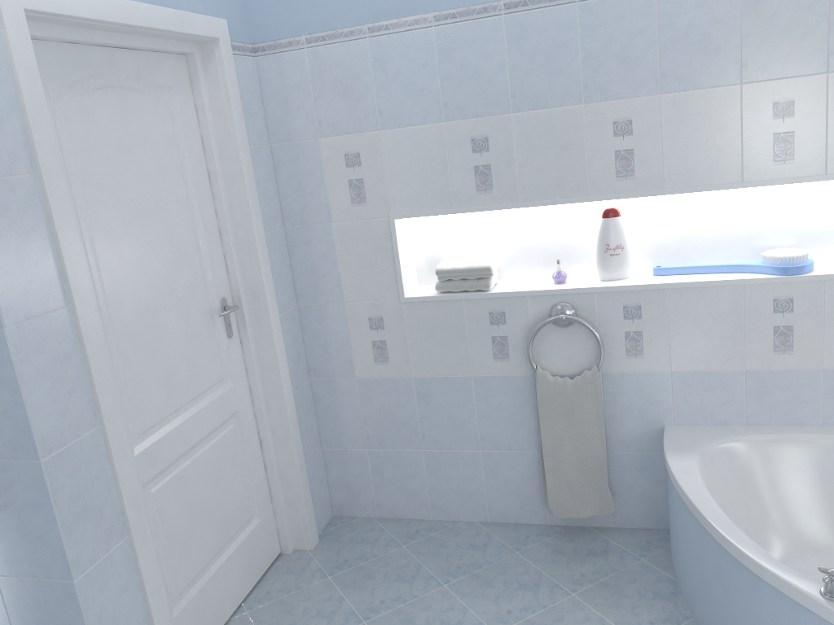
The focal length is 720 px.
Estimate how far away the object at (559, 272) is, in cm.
280.4
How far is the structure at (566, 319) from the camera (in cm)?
275.3
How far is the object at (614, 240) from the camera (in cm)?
273.2
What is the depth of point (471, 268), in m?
2.868
